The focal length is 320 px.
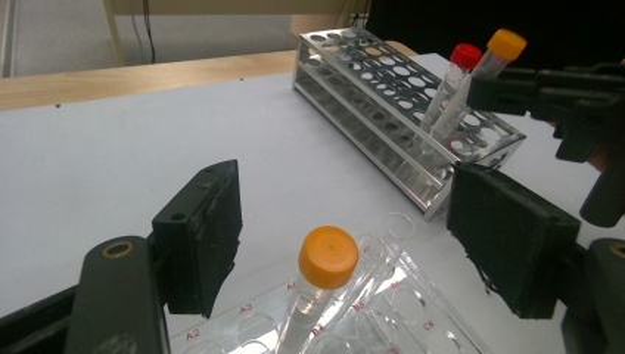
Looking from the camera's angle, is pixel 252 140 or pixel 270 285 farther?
pixel 252 140

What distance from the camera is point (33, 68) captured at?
1515mm

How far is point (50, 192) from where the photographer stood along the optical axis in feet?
0.819

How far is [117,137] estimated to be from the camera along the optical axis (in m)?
0.305

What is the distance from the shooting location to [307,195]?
296 mm

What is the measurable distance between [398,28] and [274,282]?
1.494 metres

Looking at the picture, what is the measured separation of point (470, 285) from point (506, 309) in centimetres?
2.9

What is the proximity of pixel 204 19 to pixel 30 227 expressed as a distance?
2.441 metres

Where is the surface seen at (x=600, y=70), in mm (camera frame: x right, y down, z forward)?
(205, -76, 226)

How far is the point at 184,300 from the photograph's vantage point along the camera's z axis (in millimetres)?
70

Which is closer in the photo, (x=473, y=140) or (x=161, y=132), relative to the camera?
(x=473, y=140)

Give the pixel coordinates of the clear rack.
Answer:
(411, 310)

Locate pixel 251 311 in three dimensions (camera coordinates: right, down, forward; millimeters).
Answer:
(-28, 62, 146)

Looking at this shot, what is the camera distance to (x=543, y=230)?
0.066m

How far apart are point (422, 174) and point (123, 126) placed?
0.977ft

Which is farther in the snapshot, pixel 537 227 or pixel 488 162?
pixel 488 162

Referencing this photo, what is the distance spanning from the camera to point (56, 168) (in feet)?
0.874

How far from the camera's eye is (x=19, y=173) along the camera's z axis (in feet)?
0.843
